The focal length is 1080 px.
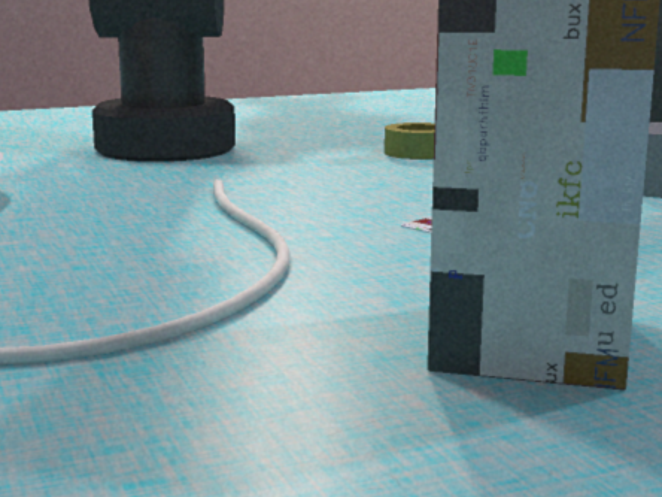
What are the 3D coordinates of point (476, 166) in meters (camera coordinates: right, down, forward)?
(0.046, -0.026, 0.347)

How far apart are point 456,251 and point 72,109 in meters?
0.73

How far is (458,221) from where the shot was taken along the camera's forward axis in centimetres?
35.3

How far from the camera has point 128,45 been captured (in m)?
0.76

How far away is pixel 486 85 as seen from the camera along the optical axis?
1.115ft

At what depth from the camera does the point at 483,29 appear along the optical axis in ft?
1.10

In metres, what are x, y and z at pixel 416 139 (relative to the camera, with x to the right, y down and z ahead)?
(0.060, -0.076, 0.758)

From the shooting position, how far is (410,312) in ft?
1.42

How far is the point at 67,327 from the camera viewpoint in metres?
0.41

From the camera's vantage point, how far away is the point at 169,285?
46.6cm

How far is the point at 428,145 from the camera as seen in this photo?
0.76m

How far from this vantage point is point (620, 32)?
326 mm

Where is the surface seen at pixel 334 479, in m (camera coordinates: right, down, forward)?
(0.001, 0.063, 0.292)

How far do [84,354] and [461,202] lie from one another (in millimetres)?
143

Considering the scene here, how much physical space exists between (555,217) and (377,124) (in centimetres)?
58.7
